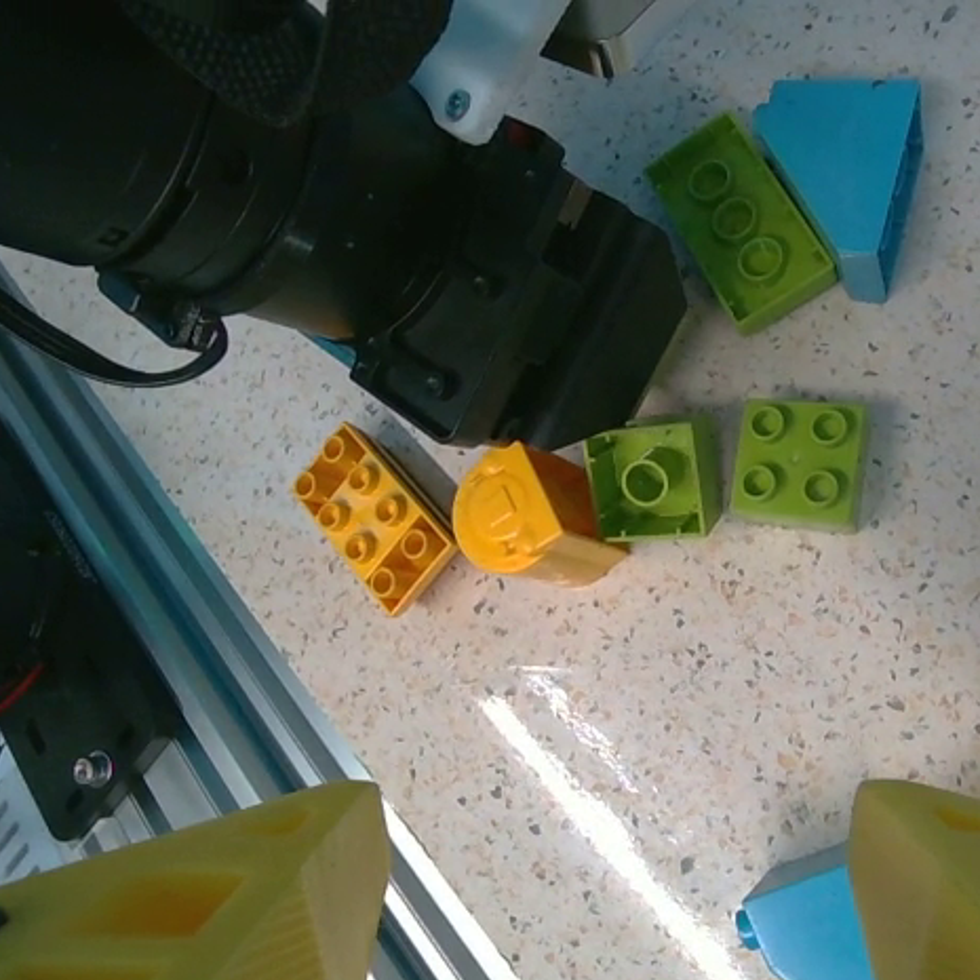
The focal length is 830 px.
**If this image were mirrored top-to-bottom, would the blue brick near 841,142 then be to the left or right of the lime-green brick near 650,468?**
right

**Is the horizontal gap from the blue brick near 841,142 to the right edge bigger than half the image width?**
no

